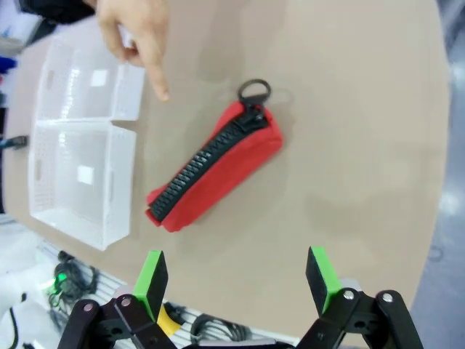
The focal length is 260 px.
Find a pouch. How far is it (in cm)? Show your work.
Location: (213, 168)
Endpoints: (165, 229), (267, 110)
Span in the image = √((267 - 165)² + (229 - 110)²) = 157 px
Physical span ≈ 20.2 cm
Distance = focal length × physical span / span in the image = 260 × 20.2 / 157 = 33.5 cm
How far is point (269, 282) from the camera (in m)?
0.378
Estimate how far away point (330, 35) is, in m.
0.330
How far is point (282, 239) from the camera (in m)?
0.370
